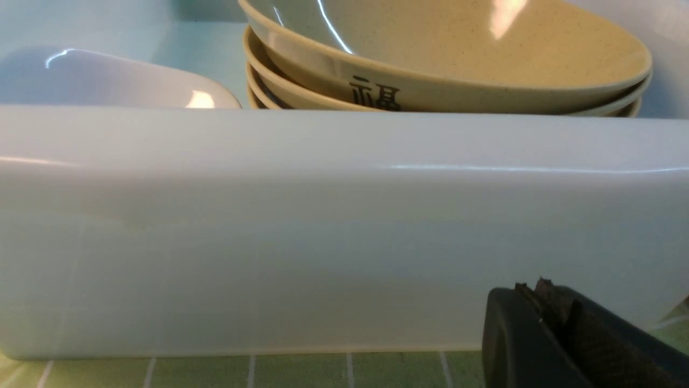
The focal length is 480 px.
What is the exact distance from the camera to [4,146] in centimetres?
12.9

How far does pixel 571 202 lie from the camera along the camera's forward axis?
0.478 feet

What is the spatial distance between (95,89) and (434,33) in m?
0.230

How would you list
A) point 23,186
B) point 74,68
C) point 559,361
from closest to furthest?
point 559,361 < point 23,186 < point 74,68

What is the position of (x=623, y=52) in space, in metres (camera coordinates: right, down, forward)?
(0.154, -0.082, 0.271)

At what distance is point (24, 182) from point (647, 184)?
0.173 metres

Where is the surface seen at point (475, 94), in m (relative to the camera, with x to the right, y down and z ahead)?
(0.050, -0.041, 0.189)

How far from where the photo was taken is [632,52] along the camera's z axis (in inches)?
10.38

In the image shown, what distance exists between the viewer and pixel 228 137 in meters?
0.138

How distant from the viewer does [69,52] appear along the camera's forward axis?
285mm

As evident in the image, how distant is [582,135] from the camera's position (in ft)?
0.489

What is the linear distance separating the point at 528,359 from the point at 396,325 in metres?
0.127

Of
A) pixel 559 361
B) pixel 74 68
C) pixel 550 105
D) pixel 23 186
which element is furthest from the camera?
pixel 74 68

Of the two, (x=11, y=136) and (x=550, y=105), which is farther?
(x=550, y=105)

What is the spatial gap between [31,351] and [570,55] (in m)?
0.333

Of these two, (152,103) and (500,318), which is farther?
(152,103)

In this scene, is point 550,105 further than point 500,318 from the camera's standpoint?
Yes

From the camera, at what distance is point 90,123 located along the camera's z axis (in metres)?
0.139

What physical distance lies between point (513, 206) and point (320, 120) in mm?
63

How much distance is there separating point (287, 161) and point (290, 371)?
135 mm

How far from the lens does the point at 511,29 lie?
33.8cm

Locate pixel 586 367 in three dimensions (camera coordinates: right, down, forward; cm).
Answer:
(4.2, 3.0, 8.6)

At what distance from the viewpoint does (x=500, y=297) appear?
10.9cm
